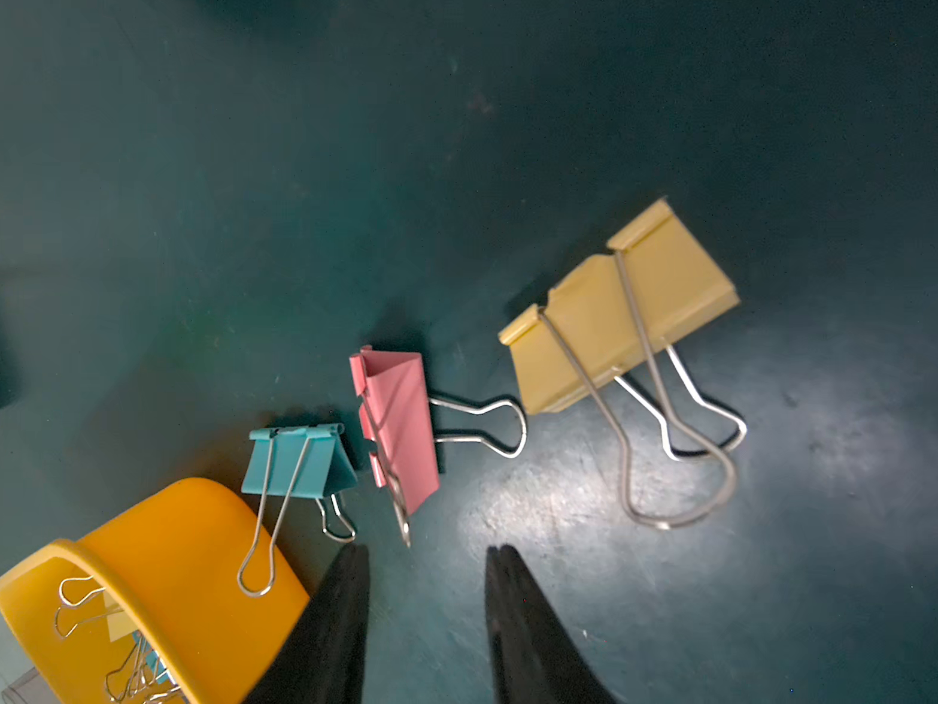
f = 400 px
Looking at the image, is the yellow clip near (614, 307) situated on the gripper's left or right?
Right
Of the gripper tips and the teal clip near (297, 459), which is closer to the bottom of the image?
The gripper tips
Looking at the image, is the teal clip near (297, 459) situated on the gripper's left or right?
Left
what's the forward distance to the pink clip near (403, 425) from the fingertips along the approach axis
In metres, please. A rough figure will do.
About 0.05 metres
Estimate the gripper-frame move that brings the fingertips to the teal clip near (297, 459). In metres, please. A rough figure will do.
0.05 metres left, 0.03 metres down, 0.07 metres forward
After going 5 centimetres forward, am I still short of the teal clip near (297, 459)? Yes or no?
Yes
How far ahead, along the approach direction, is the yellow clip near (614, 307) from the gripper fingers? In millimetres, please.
About 25 millimetres
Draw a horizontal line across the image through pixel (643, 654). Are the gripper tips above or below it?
Above
